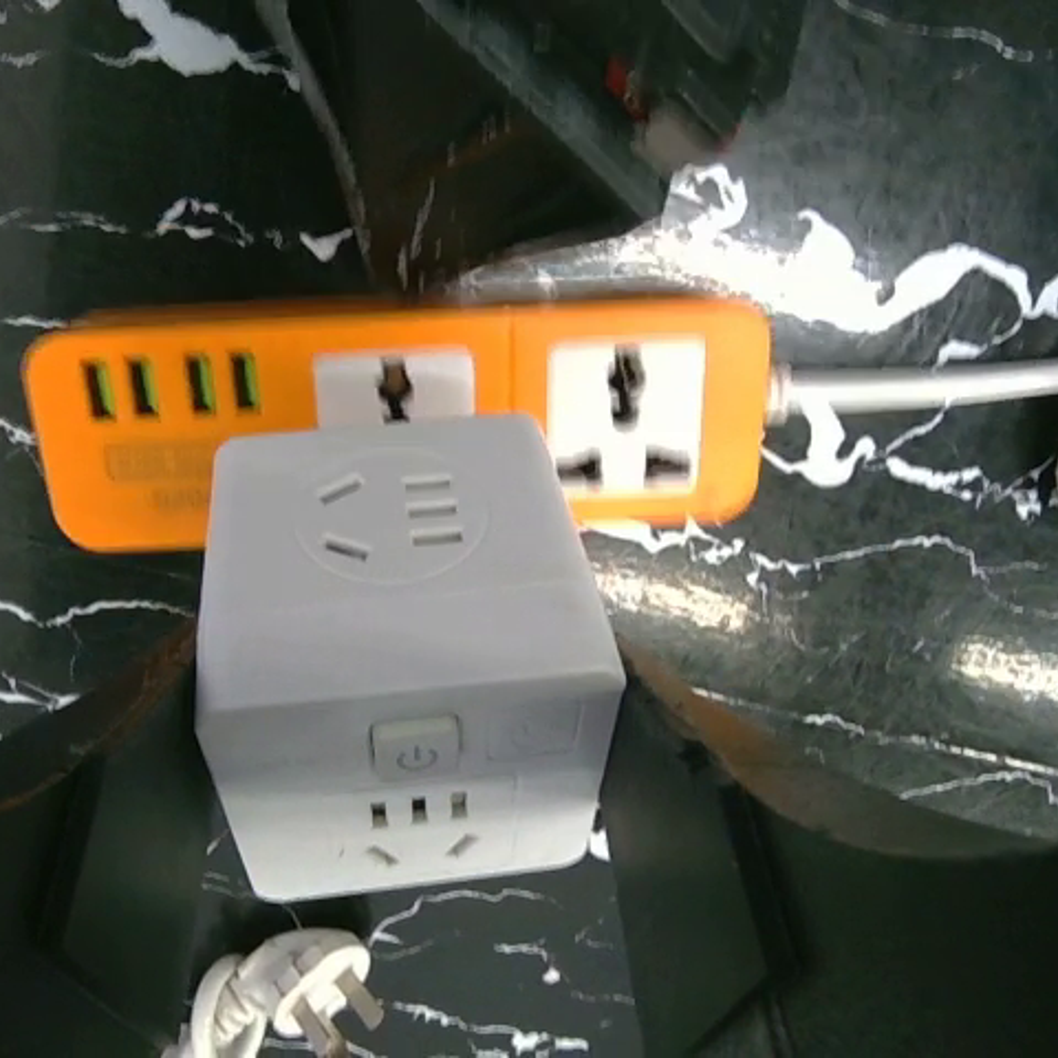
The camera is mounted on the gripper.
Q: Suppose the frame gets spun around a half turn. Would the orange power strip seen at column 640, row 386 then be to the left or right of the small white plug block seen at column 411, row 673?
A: Left.
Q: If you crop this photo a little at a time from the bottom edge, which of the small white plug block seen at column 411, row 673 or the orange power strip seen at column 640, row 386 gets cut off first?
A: The small white plug block.
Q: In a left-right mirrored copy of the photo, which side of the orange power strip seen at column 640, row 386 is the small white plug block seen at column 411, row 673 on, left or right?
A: Right.
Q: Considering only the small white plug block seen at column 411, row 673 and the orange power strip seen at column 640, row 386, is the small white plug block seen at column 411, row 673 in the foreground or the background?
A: The foreground.
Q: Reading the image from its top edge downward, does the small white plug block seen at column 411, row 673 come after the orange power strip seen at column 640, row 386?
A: Yes.
